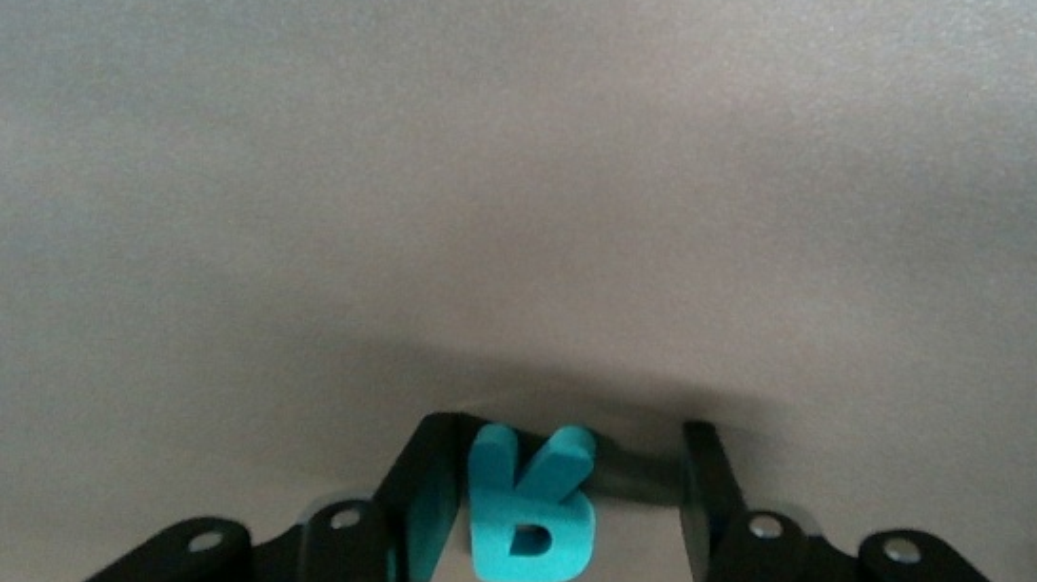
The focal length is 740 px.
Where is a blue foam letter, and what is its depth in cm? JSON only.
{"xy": [529, 523], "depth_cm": 15.3}
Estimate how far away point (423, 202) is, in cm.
14.2
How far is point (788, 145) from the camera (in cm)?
13.7
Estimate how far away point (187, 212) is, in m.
0.143
